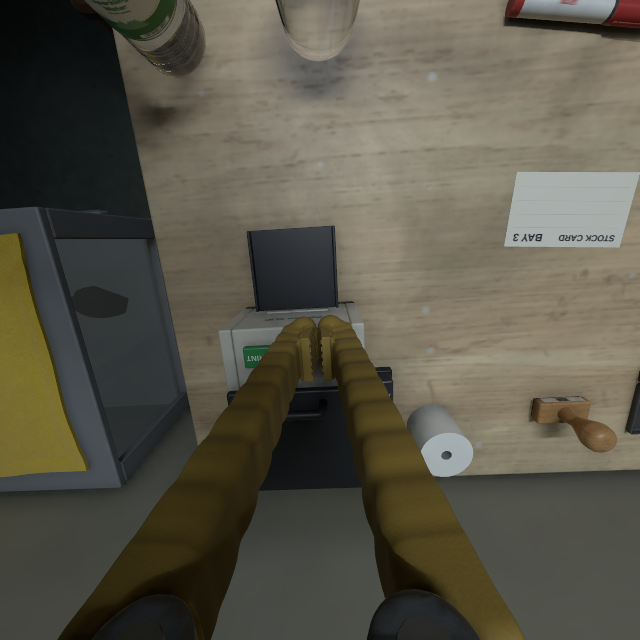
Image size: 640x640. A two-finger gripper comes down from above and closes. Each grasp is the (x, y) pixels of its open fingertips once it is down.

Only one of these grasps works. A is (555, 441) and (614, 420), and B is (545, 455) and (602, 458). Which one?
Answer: A

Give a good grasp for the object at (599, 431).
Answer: [[552, 426], [612, 427]]

